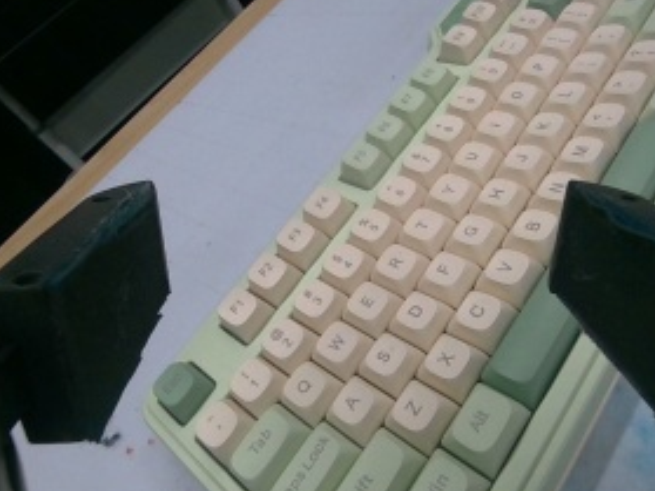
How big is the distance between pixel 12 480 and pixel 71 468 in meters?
0.227

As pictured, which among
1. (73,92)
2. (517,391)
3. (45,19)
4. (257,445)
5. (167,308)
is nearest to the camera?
(517,391)

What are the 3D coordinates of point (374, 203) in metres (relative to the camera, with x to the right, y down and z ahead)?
(0.020, -0.018, 0.214)

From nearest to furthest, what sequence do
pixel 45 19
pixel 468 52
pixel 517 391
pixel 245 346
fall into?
1. pixel 517 391
2. pixel 245 346
3. pixel 468 52
4. pixel 45 19

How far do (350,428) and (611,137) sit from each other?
142mm

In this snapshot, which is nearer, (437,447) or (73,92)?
(437,447)

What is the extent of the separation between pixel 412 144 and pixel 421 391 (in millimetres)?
117

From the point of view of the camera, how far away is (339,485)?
0.513 ft

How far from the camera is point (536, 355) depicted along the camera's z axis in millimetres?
151

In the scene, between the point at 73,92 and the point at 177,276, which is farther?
the point at 73,92

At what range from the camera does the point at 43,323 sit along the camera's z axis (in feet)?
0.224

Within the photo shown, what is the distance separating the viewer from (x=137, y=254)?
91 millimetres

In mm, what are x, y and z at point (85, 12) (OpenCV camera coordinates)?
(-709, -682, 1493)

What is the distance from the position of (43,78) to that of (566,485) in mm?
1678

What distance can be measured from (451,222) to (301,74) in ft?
0.747

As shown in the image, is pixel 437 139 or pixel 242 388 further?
pixel 437 139

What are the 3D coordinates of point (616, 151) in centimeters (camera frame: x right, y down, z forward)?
(10.8, -3.5, 18.9)

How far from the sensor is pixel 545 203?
18.1cm

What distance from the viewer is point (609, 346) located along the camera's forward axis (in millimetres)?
87

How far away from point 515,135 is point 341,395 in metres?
0.127

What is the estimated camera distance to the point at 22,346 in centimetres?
7.0

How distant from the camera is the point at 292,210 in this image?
288 millimetres

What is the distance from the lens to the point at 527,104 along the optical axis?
214mm
